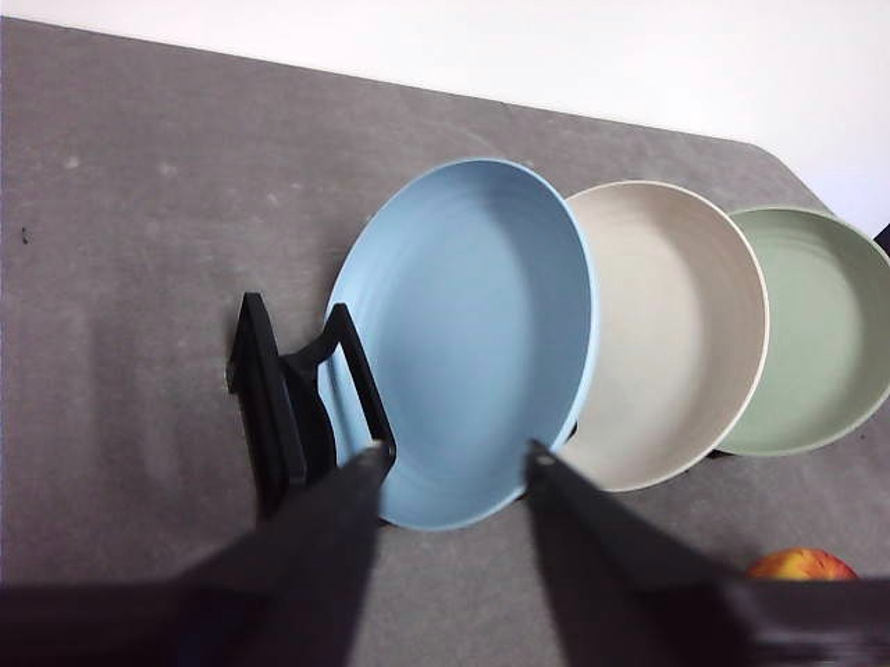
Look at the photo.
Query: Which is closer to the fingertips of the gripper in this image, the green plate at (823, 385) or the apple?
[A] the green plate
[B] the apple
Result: B
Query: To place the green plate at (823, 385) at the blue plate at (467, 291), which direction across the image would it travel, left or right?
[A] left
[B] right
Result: A
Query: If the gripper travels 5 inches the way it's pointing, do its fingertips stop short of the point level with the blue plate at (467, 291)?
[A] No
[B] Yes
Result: B
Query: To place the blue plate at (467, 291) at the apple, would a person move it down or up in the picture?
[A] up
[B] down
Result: B
